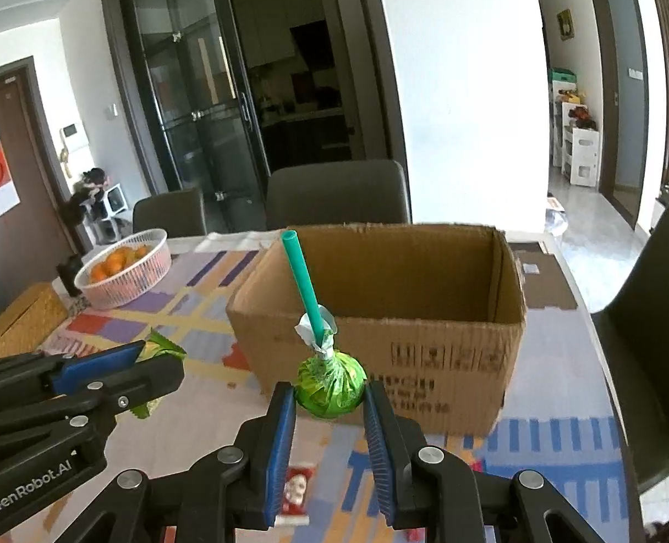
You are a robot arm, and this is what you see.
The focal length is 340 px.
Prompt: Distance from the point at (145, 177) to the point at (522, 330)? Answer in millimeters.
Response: 2211 mm.

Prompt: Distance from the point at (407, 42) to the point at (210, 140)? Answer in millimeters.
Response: 1184 mm.

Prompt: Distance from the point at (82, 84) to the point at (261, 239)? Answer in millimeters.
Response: 2103 mm.

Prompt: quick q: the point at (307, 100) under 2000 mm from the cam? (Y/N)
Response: N.

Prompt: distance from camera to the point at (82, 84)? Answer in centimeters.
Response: 155.7 cm.

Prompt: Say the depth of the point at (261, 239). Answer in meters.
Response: 0.770 m.

